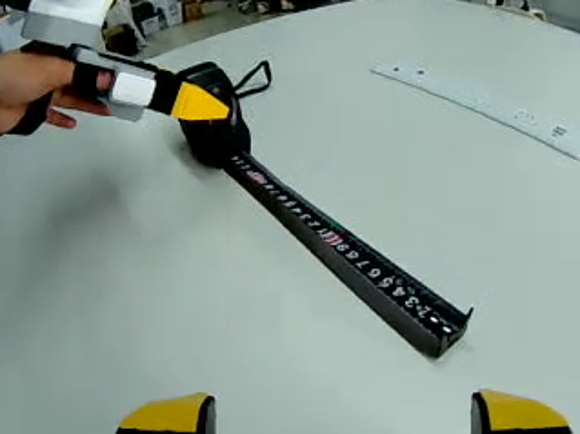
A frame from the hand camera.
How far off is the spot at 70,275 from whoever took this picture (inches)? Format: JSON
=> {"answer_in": 11}
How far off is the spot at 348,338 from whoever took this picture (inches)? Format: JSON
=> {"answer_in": 8}
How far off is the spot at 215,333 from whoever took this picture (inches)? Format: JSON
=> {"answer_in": 8}
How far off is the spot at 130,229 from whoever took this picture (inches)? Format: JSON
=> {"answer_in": 12}
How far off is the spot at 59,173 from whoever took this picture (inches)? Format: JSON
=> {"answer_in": 16}
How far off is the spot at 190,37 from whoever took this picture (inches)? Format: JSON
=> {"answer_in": 150}
